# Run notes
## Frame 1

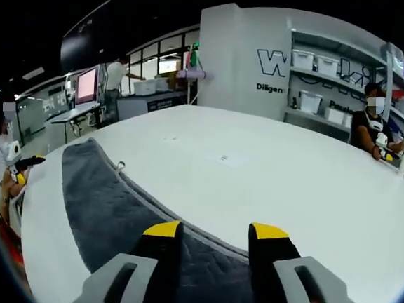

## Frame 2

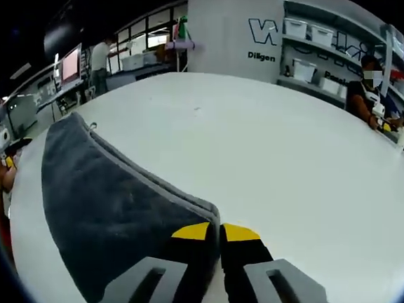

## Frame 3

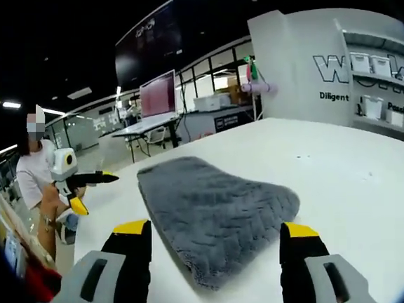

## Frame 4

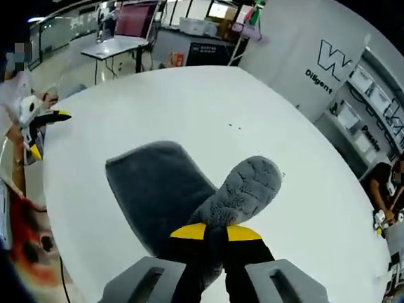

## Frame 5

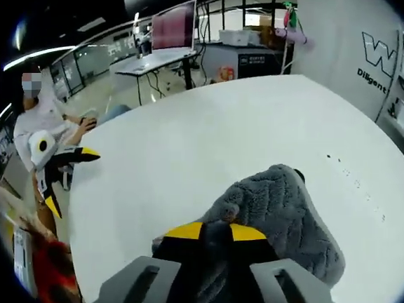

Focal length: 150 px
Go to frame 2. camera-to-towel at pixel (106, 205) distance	0.13 m.
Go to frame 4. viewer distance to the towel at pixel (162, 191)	0.28 m.
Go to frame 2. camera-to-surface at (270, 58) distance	1.83 m.
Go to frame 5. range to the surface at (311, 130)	0.31 m.
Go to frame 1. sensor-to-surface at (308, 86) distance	1.73 m.
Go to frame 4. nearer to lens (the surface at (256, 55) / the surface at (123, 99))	The surface at (123, 99).
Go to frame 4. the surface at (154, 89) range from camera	0.51 m.
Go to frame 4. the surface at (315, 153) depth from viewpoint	0.52 m.
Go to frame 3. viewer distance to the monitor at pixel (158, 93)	0.77 m.
